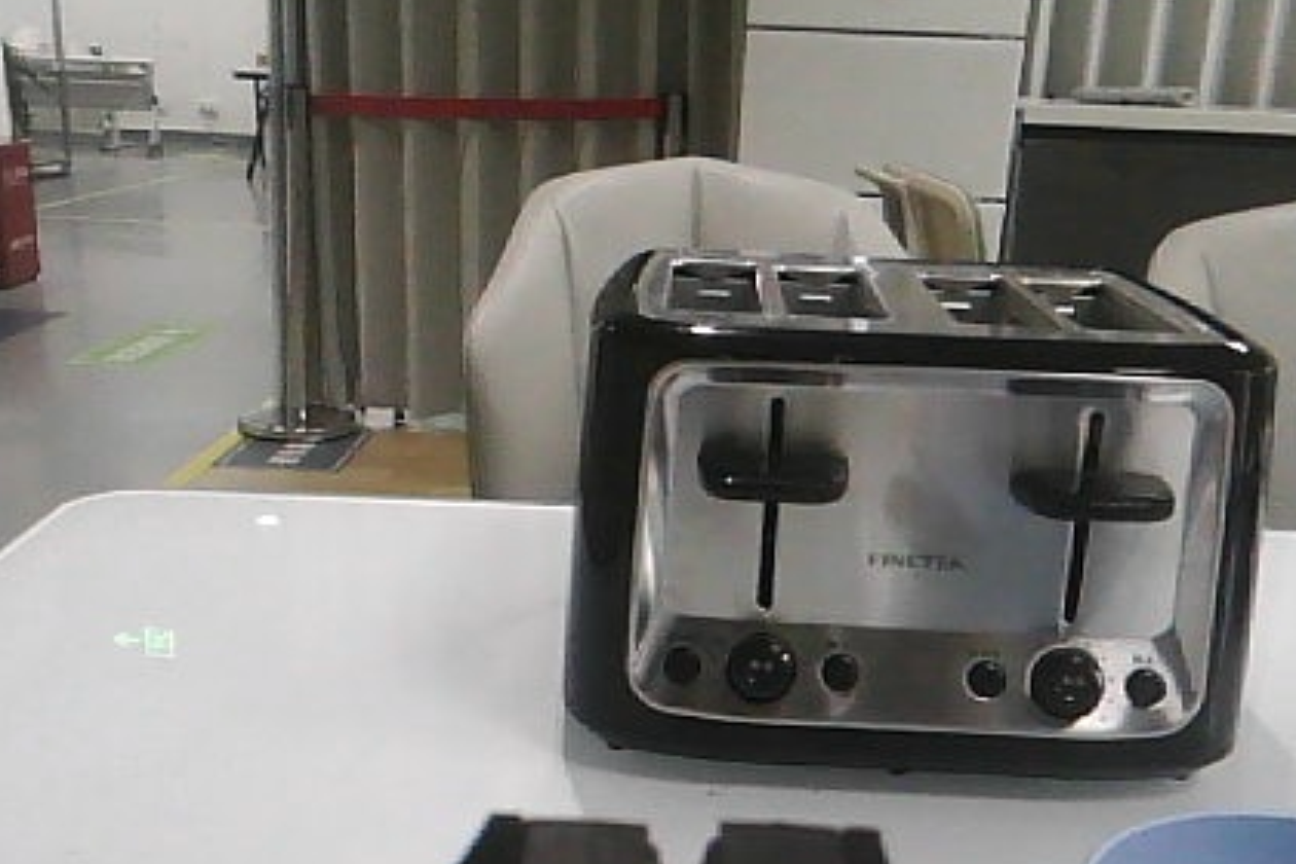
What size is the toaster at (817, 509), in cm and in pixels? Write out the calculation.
Physical span ~ 25.2 cm
Edge pixels: (579, 498), (1257, 531)
Span in the image = sqrt((1257 - 579)**2 + (531 - 498)**2) = 679 px
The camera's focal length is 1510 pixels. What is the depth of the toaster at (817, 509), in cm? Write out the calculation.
Distance = focal length * physical span / span in the image = 1510 * 25.2 / 679 = 56.0 cm
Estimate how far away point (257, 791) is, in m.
0.568
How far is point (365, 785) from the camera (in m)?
0.575
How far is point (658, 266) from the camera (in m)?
0.683
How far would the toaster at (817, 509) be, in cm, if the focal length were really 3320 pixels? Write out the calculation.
Distance = focal length * physical span / span in the image = 3320 * 25.2 / 679 = 123.2 cm
